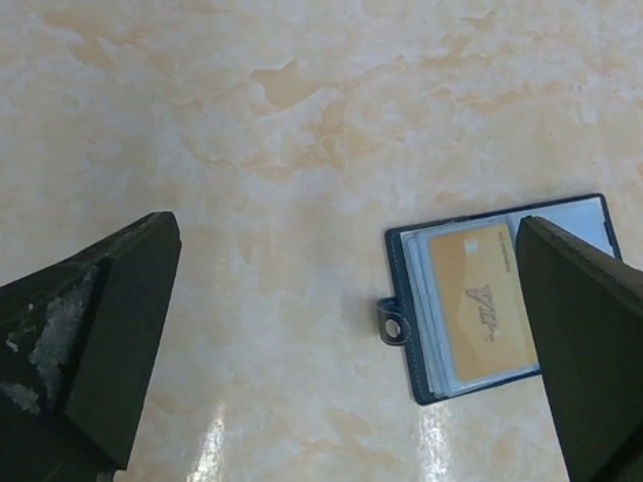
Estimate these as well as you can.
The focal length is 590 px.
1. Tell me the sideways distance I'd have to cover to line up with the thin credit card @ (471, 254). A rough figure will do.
right: 8 cm
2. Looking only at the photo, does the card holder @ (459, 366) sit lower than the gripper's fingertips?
yes
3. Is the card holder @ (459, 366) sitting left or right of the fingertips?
right
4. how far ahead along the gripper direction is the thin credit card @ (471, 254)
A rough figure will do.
approx. 10 cm
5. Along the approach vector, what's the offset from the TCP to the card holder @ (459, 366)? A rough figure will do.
approx. 5 cm
